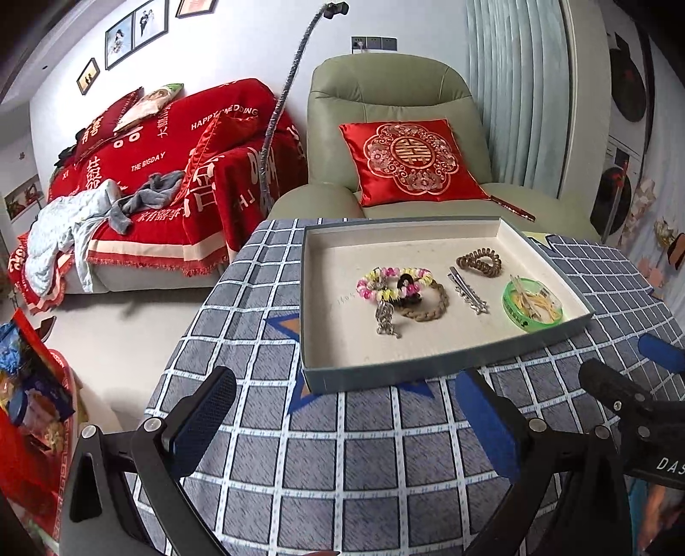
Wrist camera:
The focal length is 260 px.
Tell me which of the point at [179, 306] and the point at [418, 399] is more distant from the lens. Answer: The point at [179, 306]
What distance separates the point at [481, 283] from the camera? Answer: 10.6 in
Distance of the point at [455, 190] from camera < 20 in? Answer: No
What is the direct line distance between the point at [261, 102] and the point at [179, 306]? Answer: 43.8 in
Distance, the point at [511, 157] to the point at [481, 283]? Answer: 40.0 in
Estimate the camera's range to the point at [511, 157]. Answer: 34.5 in
